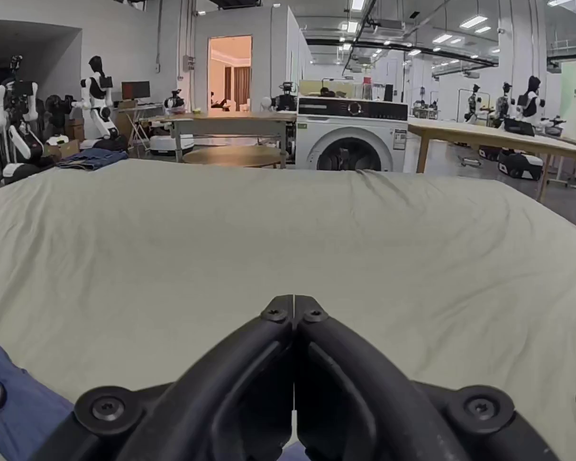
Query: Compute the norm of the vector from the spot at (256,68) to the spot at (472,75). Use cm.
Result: ~615.4cm
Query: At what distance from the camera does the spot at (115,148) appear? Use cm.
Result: Roughly 311.4cm.
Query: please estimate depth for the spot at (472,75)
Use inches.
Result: About 220.7in.
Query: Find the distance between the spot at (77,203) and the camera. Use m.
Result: It's 0.599m away.
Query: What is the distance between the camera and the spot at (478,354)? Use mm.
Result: Its depth is about 253mm.
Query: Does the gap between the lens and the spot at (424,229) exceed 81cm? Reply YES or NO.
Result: NO
